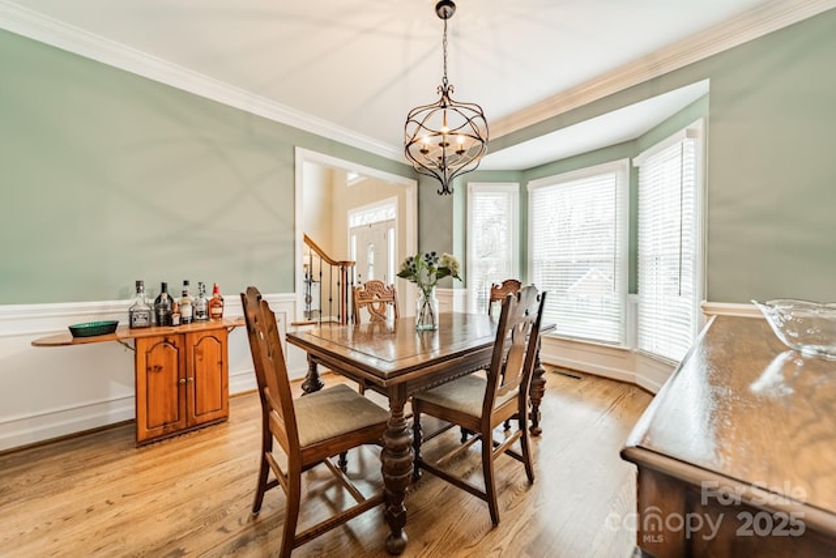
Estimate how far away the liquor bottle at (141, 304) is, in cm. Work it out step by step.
Edge pixels: (138, 279), (140, 328)
True size ~ 35.4 cm
Size in the image = sqrt((140 - 138)**2 + (328 - 279)**2) = 49 px
Focal length ~ 320 px
Distance from the camera = focal length * true size / size in the image = 320 * 35.4 / 49 = 231.2 cm
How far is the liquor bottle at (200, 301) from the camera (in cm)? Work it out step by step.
Edge pixels: (200, 281), (200, 320)
True size ~ 32.0 cm
Size in the image = 320 - 281 = 39 px
Distance from the camera = focal length * true size / size in the image = 320 * 32.0 / 39 = 262.6 cm
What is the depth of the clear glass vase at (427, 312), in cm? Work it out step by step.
Edge pixels: (432, 288), (432, 330)
True size ~ 28.0 cm
Size in the image = 330 - 288 = 42 px
Distance from the camera = focal length * true size / size in the image = 320 * 28.0 / 42 = 213.3 cm
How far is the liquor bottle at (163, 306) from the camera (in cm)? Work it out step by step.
Edge pixels: (166, 282), (161, 326)
True size ~ 33.4 cm
Size in the image = sqrt((166 - 161)**2 + (326 - 282)**2) = 44 px
Distance from the camera = focal length * true size / size in the image = 320 * 33.4 / 44 = 242.9 cm
